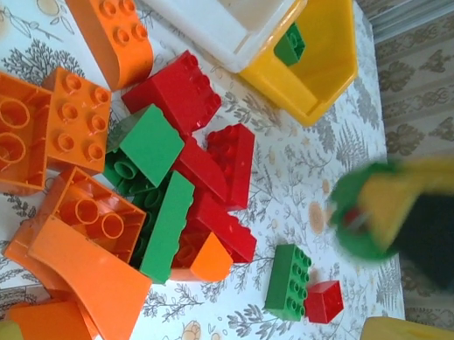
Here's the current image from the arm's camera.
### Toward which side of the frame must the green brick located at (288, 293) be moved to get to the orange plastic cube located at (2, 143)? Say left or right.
Left

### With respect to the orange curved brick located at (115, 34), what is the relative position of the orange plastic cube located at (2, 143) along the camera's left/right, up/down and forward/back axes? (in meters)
0.039 m left, 0.072 m down, 0.047 m back

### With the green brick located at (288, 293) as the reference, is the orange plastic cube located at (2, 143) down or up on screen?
Up

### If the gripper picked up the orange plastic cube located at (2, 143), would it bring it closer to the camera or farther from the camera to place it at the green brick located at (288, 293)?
Farther

